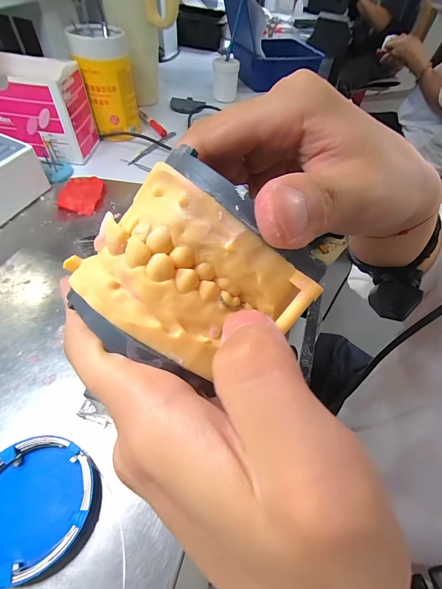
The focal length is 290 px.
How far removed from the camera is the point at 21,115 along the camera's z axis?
0.41 meters

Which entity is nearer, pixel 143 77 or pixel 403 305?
pixel 403 305

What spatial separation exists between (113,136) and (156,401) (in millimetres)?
532

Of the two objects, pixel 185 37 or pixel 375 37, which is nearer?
pixel 185 37

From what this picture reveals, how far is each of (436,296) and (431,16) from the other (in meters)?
2.27

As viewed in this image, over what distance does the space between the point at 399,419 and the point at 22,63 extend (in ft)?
2.11

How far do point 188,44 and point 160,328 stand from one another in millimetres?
1086

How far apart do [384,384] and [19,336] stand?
380 millimetres

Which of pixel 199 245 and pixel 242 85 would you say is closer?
pixel 199 245

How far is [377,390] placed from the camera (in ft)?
1.06

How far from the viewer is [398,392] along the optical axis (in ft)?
0.93

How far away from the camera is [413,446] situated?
229 mm

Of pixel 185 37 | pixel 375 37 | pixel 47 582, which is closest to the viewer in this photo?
pixel 47 582

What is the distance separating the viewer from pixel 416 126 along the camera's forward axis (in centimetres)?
106.5

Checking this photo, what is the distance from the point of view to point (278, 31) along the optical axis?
3.353 ft

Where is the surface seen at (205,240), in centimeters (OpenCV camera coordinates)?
(-0.5, -1.7, 9.0)

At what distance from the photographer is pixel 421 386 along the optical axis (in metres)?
0.26

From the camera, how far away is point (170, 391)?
0.260 ft

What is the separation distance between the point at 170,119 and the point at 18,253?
0.41m

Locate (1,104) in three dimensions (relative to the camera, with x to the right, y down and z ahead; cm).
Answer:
(-28.7, -24.9, 39.5)

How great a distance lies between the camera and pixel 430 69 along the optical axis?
3.123ft

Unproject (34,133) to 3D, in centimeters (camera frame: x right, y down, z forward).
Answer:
(-26.2, -22.5, 42.1)

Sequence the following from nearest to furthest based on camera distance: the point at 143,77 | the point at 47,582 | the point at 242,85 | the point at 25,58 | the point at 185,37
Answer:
the point at 47,582 → the point at 25,58 → the point at 143,77 → the point at 242,85 → the point at 185,37
